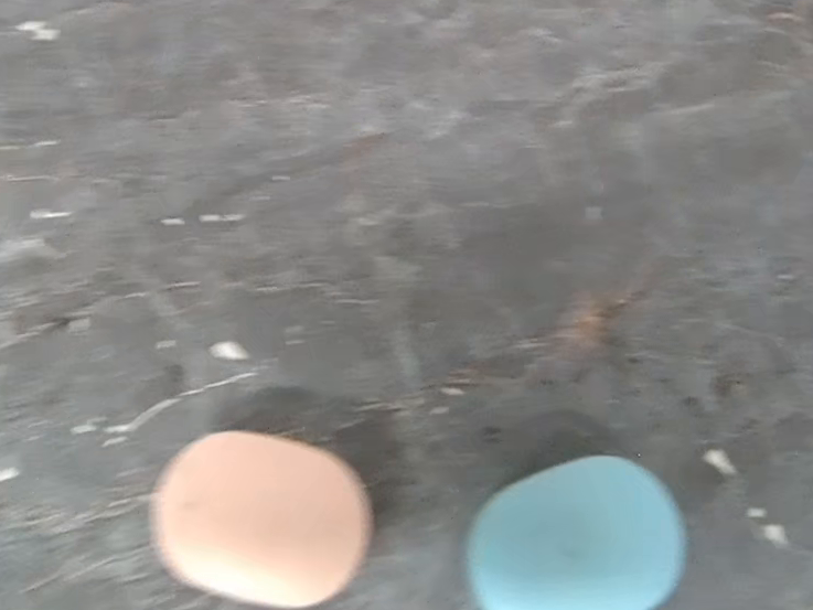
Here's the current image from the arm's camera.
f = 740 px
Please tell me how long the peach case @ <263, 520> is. 63 mm.
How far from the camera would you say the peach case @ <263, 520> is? 205 mm.
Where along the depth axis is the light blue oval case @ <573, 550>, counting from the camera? 205 mm.
